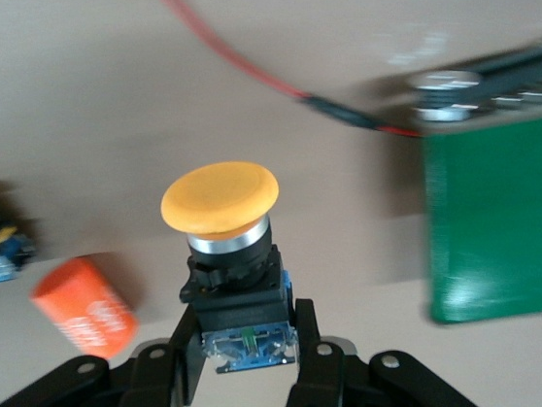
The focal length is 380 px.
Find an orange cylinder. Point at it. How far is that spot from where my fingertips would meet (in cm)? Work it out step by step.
Where the fingertips would meet: at (251, 320), depth ≈ 16.4 cm
Orange cylinder: at (84, 305), depth ≈ 30.5 cm
Ahead = object depth - fingertip depth = 30.5 - 16.4 = 14.1 cm
Right of the fingertips ≈ -14.5 cm
Down from the fingertips ≈ 4.2 cm
Total distance = sqrt(ahead^2 + right^2 + down^2) = sqrt(14.1^2 + (-14.5)^2 + 4.2^2) = 20.7 cm
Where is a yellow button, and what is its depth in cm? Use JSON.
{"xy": [220, 195], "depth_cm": 12.0}
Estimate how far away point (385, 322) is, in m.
0.364
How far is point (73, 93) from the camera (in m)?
0.260
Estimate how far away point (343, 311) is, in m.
0.357
